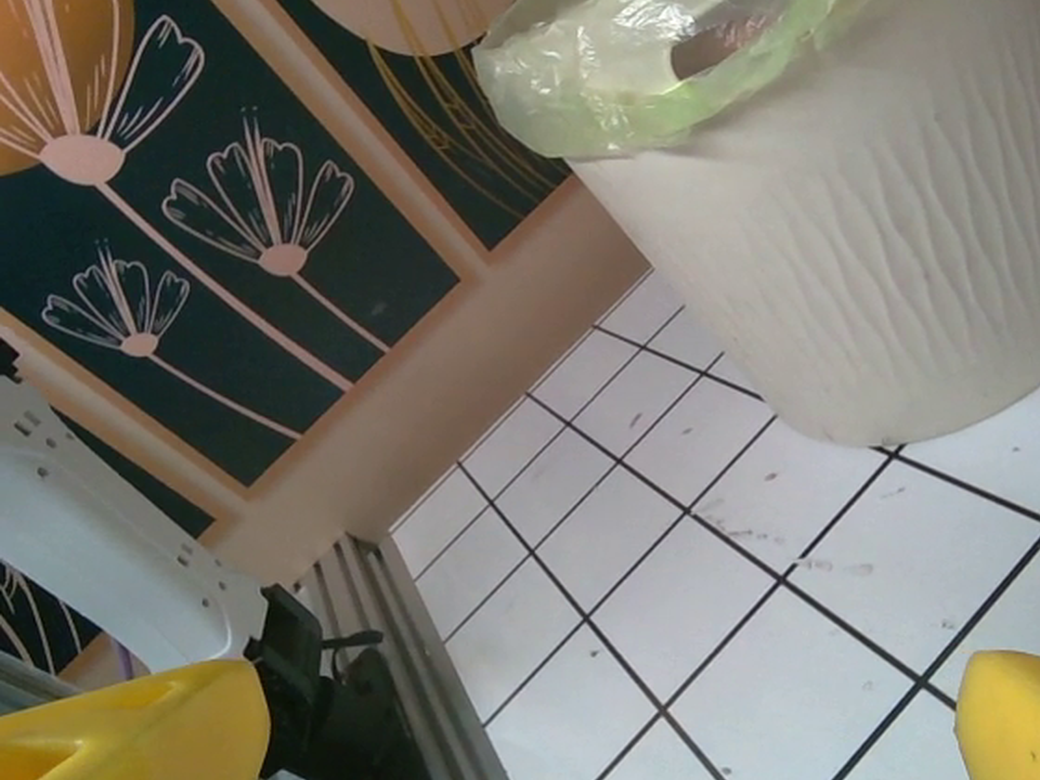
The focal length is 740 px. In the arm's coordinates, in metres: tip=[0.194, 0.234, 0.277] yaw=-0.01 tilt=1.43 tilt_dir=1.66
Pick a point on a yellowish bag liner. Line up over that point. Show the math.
Yellowish bag liner: pixel (650, 54)
Spot straight below the gripper: below the image
Gap right in the image ~ 0.034 m
Gap up in the image ~ 0.249 m
Image right, in the arm's axes = (cos(yaw), sin(yaw)) = (cos(-0.01), sin(-0.01)) = (1.000, -0.010)
Image up, in the arm's axes = (-sin(yaw), cos(yaw)) = (0.010, 1.000)
Move = gap right * image right + gap up * image up = 0.034 * (1.000, -0.010) + 0.249 * (0.010, 1.000) = (0.036, 0.249) m
Target = tip + move = (0.194, 0.234) + (0.036, 0.249) = (0.230, 0.483) m
Length of the move = sqrt(0.036**2 + 0.249**2) = 0.252 m
Lined up before moving (within 0.02 m)? 0.252 >= 0.02, so no
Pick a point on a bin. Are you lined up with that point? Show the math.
Bin: pixel (910, 231)
Spot straight below the gripper: below the image
Gap right in the image ~ 0.092 m
Gap up in the image ~ 0.262 m
Image right, in the arm's axes = (cos(yaw), sin(yaw)) = (cos(-0.01), sin(-0.01)) = (1.000, -0.010)
Image up, in the arm's axes = (-sin(yaw), cos(yaw)) = (0.010, 1.000)
Move = gap right * image right + gap up * image up = 0.092 * (1.000, -0.010) + 0.262 * (0.010, 1.000) = (0.095, 0.261) m
Target = tip + move = (0.194, 0.234) + (0.095, 0.261) = (0.289, 0.495) m
Length of the move = sqrt(0.095**2 + 0.261**2) = 0.278 m
Lined up (within 0.02 m)? 0.278 >= 0.02, so no
